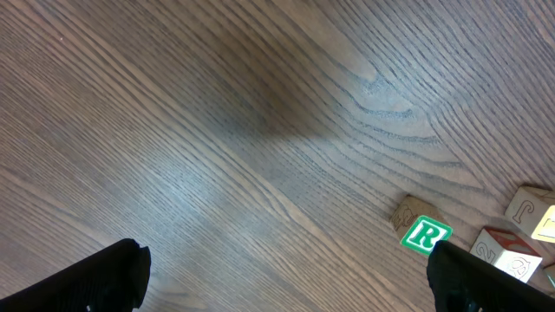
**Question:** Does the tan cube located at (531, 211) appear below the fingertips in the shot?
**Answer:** no

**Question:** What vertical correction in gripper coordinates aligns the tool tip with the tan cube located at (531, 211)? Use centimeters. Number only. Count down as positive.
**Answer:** 5.7

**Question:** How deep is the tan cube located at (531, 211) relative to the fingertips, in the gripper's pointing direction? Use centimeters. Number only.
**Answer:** 10.1

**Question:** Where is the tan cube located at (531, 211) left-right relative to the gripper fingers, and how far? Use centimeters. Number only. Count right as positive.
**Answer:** 19.2

